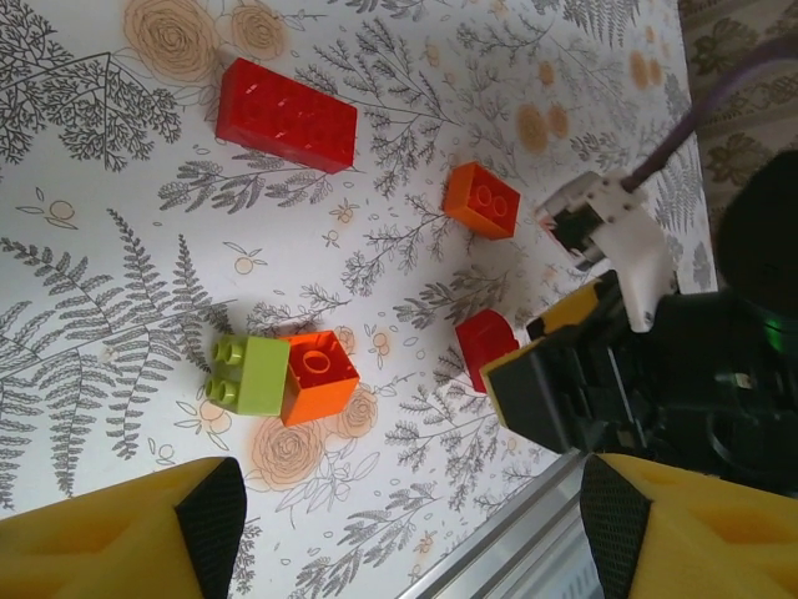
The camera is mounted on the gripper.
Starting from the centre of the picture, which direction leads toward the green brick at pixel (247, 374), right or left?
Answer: Left.
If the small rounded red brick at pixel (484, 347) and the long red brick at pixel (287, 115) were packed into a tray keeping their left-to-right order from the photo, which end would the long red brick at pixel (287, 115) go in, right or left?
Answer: Left.
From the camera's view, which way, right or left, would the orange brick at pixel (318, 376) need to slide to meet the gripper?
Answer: Right.
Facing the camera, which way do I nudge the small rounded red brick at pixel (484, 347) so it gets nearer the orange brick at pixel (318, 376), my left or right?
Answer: Right.
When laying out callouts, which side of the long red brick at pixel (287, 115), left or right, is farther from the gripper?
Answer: Left.
